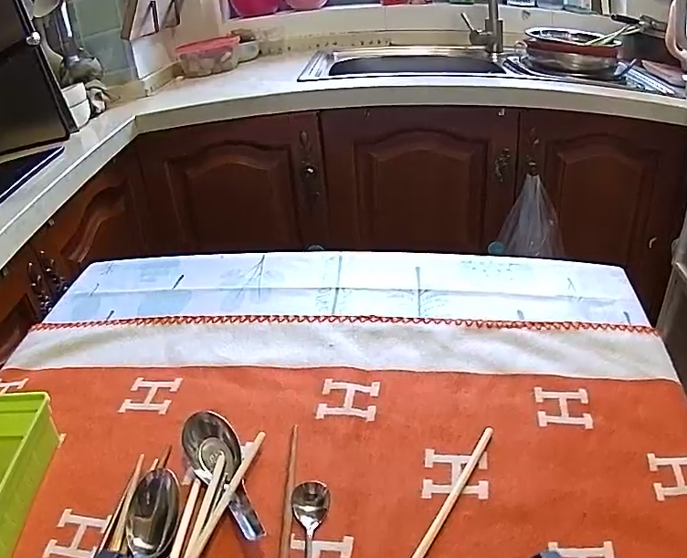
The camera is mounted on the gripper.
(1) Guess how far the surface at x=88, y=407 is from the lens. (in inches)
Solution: About 17.8 in
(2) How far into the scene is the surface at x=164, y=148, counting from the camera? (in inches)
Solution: About 40.5 in
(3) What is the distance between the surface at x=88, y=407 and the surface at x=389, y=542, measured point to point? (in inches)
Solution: About 11.6 in
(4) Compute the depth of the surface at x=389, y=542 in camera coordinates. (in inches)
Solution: About 12.7 in
